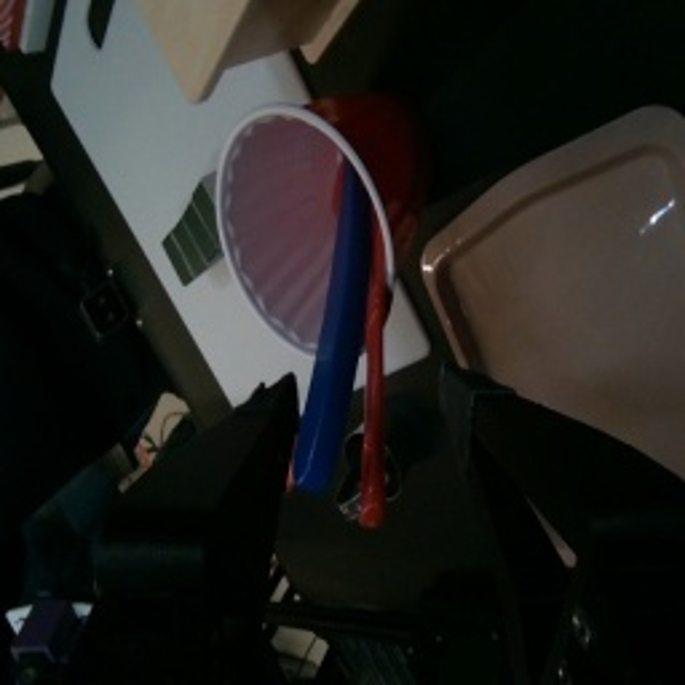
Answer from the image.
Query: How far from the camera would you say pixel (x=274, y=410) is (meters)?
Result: Roughly 0.116 m
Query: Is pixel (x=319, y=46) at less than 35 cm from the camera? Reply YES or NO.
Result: YES
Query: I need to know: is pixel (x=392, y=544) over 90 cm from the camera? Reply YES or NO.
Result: NO
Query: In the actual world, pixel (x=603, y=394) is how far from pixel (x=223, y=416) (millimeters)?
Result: Roughly 406 mm
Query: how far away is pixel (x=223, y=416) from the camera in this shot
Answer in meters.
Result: Roughly 0.516 m
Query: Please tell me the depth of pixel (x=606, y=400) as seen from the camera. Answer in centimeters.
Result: Roughly 25.8 cm
